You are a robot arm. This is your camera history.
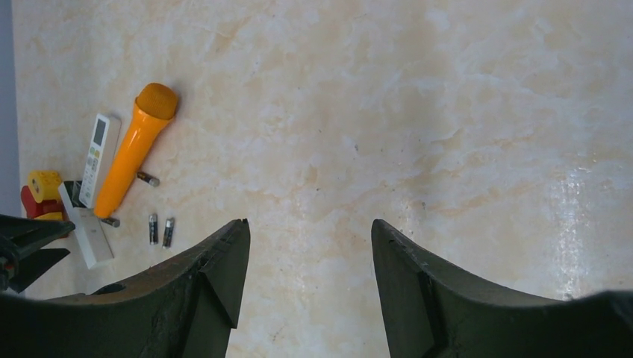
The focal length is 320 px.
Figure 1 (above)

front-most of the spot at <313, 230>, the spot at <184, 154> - the spot at <313, 230>
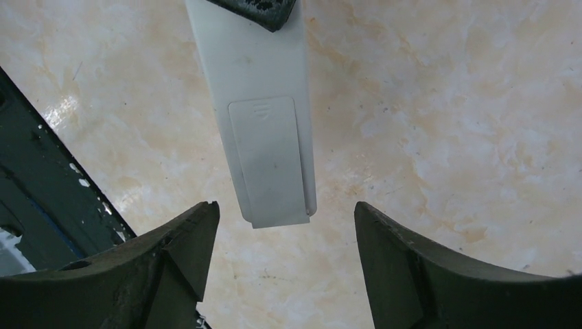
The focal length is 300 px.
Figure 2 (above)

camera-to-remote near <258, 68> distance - 9.8 centimetres
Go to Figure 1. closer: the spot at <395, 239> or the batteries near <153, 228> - the spot at <395, 239>
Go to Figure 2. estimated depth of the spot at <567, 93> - 22.3 centimetres
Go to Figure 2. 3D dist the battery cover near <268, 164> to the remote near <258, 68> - 3.8 centimetres
